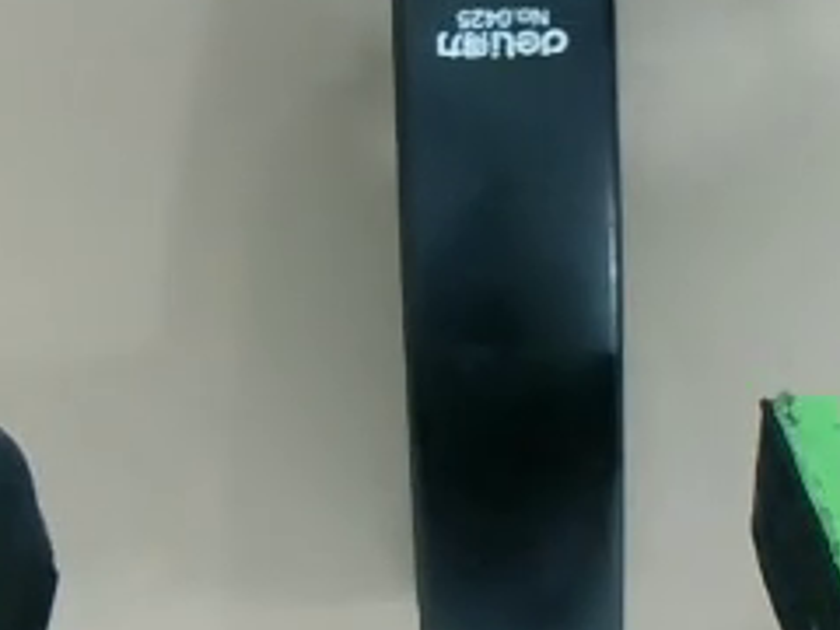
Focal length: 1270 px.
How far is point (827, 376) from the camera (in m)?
0.207
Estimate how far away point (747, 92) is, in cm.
19.6
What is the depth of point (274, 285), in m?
0.199
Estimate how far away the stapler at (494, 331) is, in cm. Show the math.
Real size ~ 2.8 cm
Edge pixels: (405, 334), (622, 327)
Size in pixels = sqrt((622 - 405)**2 + (334 - 327)**2) = 217 px
Depth = focal length * real size / size in pixels = 1270 * 2.8 / 217 = 16.4 cm
